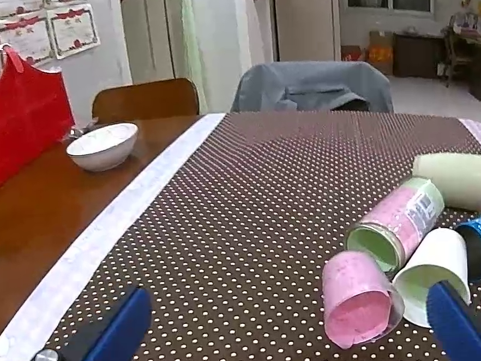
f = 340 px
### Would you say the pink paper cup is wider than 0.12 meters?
nope

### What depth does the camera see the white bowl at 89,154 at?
0.591 meters

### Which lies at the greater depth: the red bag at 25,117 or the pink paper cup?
the red bag

